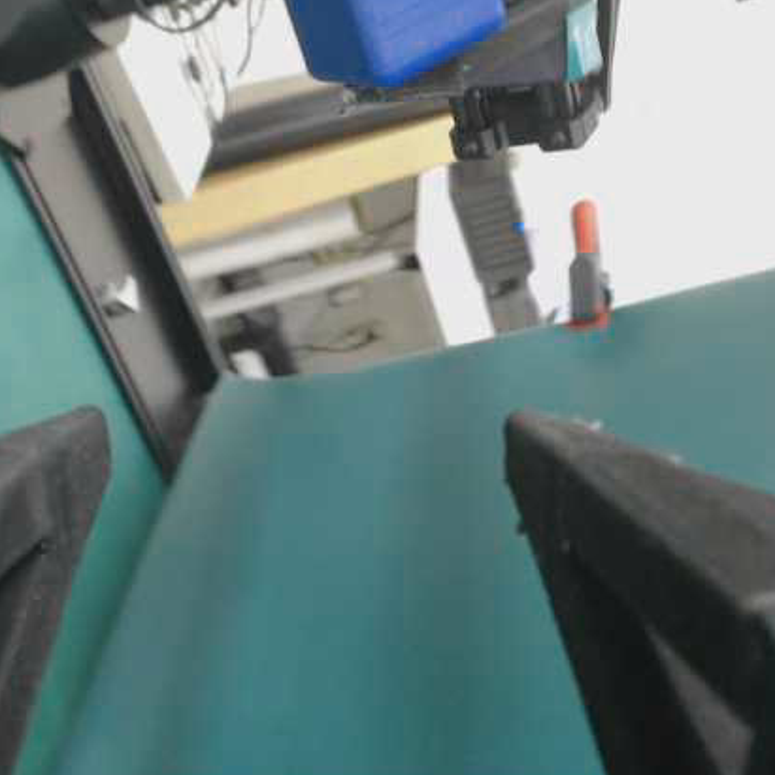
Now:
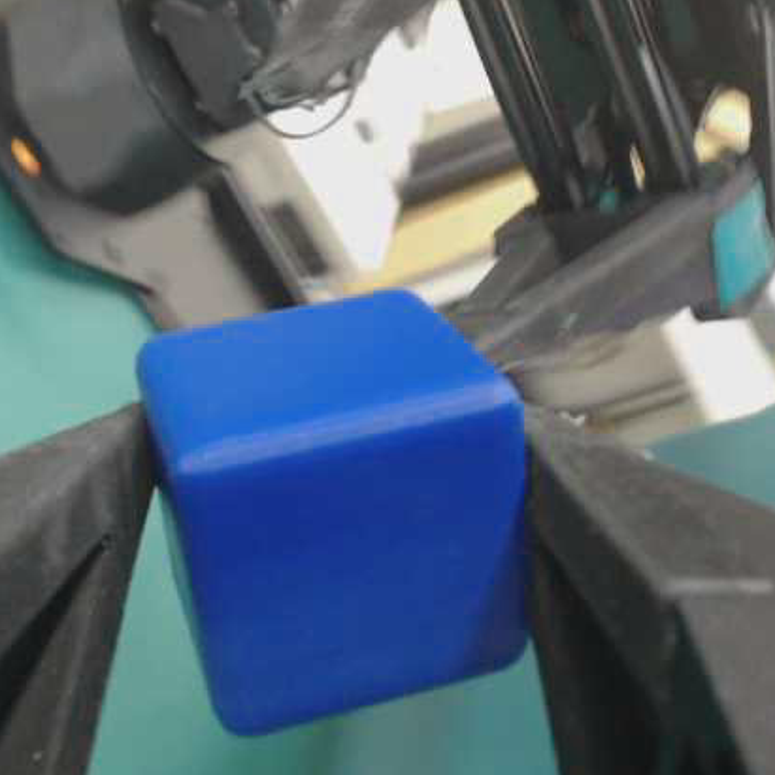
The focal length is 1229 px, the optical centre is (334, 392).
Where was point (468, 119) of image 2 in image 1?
[272, 95]
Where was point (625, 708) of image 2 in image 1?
on the gripper
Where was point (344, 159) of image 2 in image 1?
[175, 92]
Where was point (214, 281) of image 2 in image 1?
[71, 167]
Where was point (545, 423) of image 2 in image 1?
on the gripper
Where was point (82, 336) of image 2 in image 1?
out of view
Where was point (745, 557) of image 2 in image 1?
on the gripper
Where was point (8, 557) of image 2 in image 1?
on the gripper
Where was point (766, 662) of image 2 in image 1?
on the gripper
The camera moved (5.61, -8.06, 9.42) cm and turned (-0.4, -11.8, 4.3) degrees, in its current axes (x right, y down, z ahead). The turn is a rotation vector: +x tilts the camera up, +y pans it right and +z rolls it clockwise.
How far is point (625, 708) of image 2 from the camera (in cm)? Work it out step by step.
Match in image 1: it moves with the camera, so can't triangulate
Depth by eye ~ 12.2 cm
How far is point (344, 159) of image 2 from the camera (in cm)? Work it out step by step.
Match in image 1: (175, 92)
Lens distortion: small
Without the rotation = (175, 92) rotated by (0.4, 11.8, -4.3) degrees = (407, 88)
Disparity in y = 88 - 159 = -71 px
Pixels from centre = 88 - 392 = -304 px
Depth = (focal length * move down - pixels from centre * move ahead) / disparity = (1229 * (-8.06) - (-304) * 9.42) / (-71) = (-9905.74 - (-2863.68)) / (-71) = -7042.06 / (-71) = 99.2 cm
